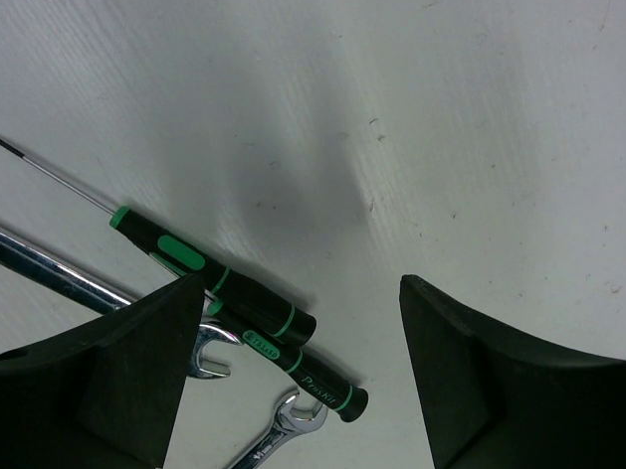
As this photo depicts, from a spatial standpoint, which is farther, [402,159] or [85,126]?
[402,159]

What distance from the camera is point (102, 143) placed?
0.486ft

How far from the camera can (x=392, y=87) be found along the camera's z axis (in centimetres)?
15.7

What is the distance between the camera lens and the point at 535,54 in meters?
0.160

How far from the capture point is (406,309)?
0.454ft

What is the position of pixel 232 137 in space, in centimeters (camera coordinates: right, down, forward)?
(-3.2, -3.8, 15.5)

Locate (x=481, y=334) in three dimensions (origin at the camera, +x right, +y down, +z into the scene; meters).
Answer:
(0.037, 0.022, 0.085)

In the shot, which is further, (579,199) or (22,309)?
(579,199)

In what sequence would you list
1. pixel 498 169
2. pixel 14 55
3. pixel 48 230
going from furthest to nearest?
1. pixel 498 169
2. pixel 48 230
3. pixel 14 55

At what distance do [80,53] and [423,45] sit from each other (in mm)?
127

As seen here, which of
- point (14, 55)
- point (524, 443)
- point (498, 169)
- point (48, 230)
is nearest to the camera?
point (524, 443)

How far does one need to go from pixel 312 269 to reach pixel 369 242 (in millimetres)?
30

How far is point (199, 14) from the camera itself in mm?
137

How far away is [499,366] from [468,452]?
0.028 metres

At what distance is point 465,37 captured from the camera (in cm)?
15.4

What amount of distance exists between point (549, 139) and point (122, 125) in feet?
0.600

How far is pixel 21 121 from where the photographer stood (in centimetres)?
14.1

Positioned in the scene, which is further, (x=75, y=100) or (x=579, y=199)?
(x=579, y=199)

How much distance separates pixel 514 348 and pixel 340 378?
0.458ft

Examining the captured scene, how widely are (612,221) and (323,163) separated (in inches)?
6.17

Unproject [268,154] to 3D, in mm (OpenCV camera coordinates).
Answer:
(-18, -33, 159)

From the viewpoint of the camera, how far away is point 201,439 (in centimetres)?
21.2

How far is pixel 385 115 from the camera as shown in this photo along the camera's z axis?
16.1cm
